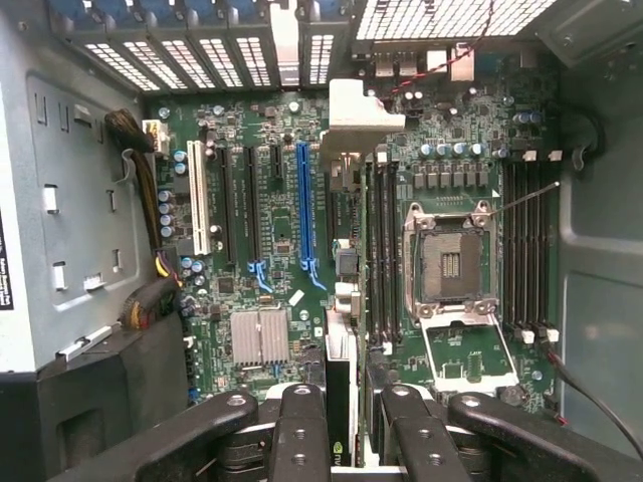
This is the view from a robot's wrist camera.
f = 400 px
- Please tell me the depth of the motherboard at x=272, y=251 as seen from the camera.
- Depth: 31.6 cm.
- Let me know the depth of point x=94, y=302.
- Roughly 22.5 cm from the viewpoint.
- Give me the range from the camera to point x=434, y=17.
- It's 24.2 cm away.
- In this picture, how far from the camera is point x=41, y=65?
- The camera is 18.9 cm from point x=41, y=65.
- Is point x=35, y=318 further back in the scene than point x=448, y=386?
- No
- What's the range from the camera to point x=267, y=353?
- 31.6 cm, roughly.
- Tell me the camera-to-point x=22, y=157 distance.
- 17.4 cm.
